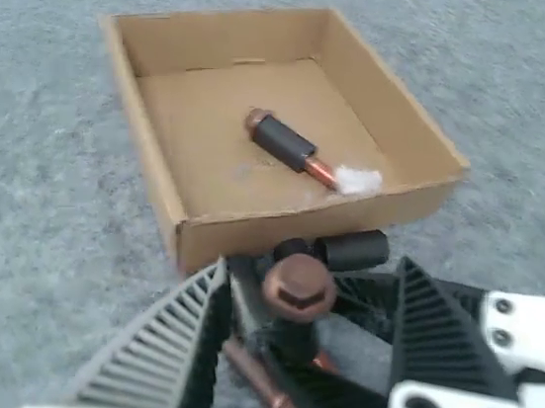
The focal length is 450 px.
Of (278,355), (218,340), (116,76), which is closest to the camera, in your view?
(218,340)

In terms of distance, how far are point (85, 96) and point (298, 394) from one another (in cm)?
24.7

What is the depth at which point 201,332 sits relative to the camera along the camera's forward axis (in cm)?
10.0

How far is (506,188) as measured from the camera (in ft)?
0.98

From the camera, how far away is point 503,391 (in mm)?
77

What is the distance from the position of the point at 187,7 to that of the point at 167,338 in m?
0.37

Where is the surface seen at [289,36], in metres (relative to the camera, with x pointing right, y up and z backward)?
(0.013, 0.129, -0.343)

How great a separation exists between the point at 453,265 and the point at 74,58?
0.29 m

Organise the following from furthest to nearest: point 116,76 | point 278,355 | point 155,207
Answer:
point 116,76
point 155,207
point 278,355

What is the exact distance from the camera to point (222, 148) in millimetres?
290

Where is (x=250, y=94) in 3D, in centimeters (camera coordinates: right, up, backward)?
(-1.6, 8.1, -32.7)

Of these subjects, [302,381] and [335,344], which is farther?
[335,344]

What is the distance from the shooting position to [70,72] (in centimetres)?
31.7

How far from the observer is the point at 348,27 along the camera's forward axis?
1.070 feet

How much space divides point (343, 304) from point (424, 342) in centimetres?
10.5

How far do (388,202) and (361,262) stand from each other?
0.04 m

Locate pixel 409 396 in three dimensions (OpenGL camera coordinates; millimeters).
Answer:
(22, -31, -73)

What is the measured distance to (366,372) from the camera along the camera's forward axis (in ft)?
0.65

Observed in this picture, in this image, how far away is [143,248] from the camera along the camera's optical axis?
0.755 ft

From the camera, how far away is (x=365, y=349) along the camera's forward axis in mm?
205

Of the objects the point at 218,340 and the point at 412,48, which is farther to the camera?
the point at 412,48

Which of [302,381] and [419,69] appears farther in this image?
[419,69]

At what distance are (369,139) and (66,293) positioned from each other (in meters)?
0.21
